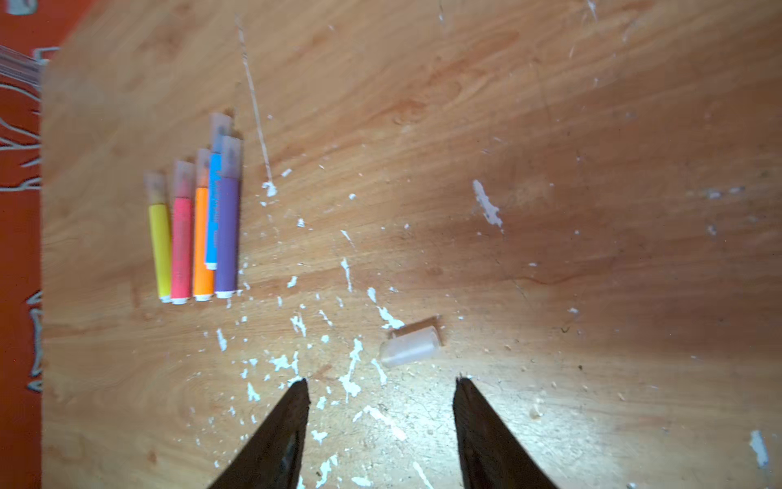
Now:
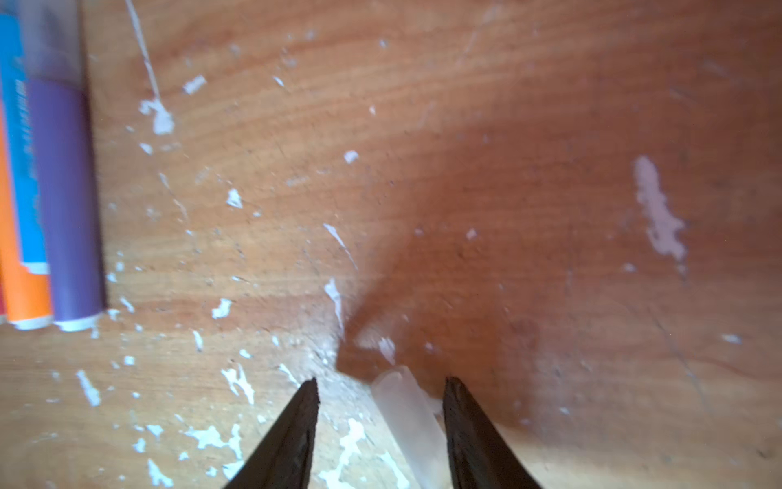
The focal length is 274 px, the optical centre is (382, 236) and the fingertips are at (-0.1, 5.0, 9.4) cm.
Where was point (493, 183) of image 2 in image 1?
[414, 200]
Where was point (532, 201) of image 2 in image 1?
[431, 206]
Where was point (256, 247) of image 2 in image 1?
[310, 246]
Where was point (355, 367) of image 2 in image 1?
[356, 306]
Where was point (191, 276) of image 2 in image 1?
[279, 265]
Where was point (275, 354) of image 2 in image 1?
[317, 304]
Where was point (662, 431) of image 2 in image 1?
[511, 324]
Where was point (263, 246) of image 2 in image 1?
[313, 245]
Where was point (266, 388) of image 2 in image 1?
[312, 326]
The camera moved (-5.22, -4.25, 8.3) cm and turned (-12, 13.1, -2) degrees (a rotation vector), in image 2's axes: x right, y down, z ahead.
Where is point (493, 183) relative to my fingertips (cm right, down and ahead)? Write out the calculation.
Match in image 1: (414, 200)
Lens distortion: small
Corrected for the turn = (414, 200) rotated by (12, -13.1, 2) degrees = (353, 139)
Parallax in x = 353 - 493 = -140 px
Pixels from centre = 353 - 382 = -29 px
Depth = (focal length * move right - pixels from centre * move ahead) / parallax = (274 * (-5.22) - (-29) * 8.3) / (-140) = (-1430.28 - (-240.7)) / (-140) = -1189.58 / (-140) = 8.5 cm
Right of the camera ≈ 3.5 cm
Down from the camera ≈ -1.5 cm
Offset = (right, down, depth) - fingertips = (3.5, -1.5, 8.5) - (-0.1, 5.0, 9.4) = (3.6, -6.5, -0.9) cm
Is that point where the fingertips would close? no
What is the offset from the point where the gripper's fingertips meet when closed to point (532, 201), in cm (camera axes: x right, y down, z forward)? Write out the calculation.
Match in image 1: (431, 206)
Lens distortion: small
Corrected for the turn = (431, 206) rotated by (12, -13.1, 2) degrees = (370, 147)
Parallax in x = 370 - 532 = -162 px
Pixels from centre = 370 - 382 = -12 px
Depth = (focal length * move right - pixels from centre * move ahead) / parallax = (274 * (-5.22) - (-12) * 8.3) / (-162) = (-1430.28 - (-99.6)) / (-162) = -1330.68 / (-162) = 8.2 cm
Right of the camera = (x - centre x) * depth / focal length = (532 - 382) * 8.2 / 274 = 4.5 cm
Down from the camera = (y - centre y) * depth / focal length = (201 - 236) * 8.2 / 274 = -1.0 cm
Offset = (right, down, depth) - fingertips = (4.5, -1.0, 8.2) - (-0.1, 5.0, 9.4) = (4.6, -6.0, -1.2) cm
Is that point where the fingertips would close? no
